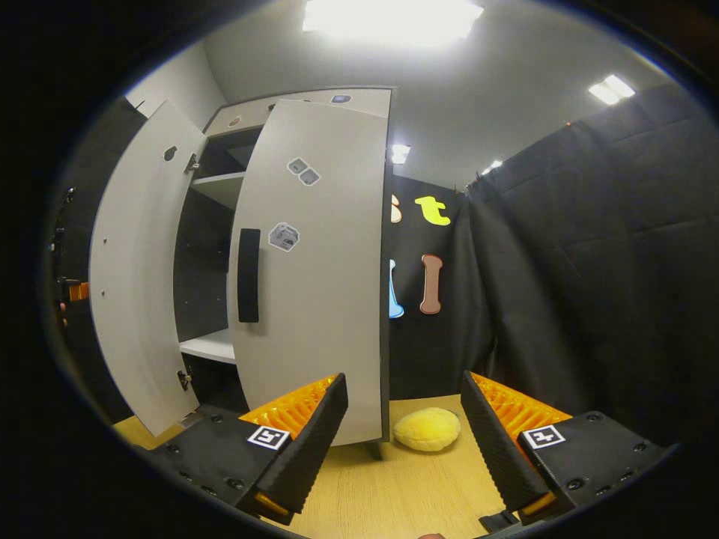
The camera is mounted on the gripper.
<question>Pixel x=341, y=397 vs pixel x=263, y=413: is the first one farther from the camera? Return a boolean.</question>
<answer>true</answer>
<question>Pixel x=544, y=416 vs pixel x=310, y=392: is the first one farther from the camera? Return a boolean.</question>
<answer>false</answer>
<question>Pixel x=509, y=442 vs pixel x=520, y=404: is the first one farther from the camera? Return a boolean.</question>
<answer>false</answer>
